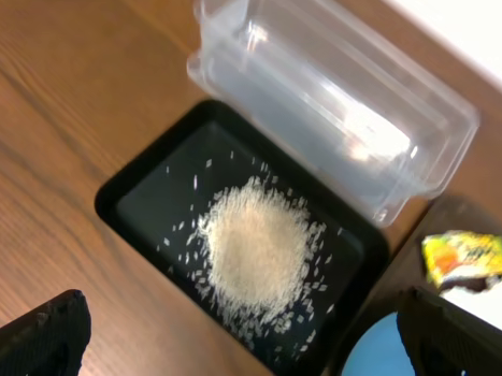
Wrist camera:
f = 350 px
- How far forward until the jaws are level with the black tray seen at (146,199) in cm? No need to be exact. Answer in JSON.
- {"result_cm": 26}
- Is the black tray seen at (146,199) right of the gripper or left of it? Answer in JSON.
- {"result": "left"}
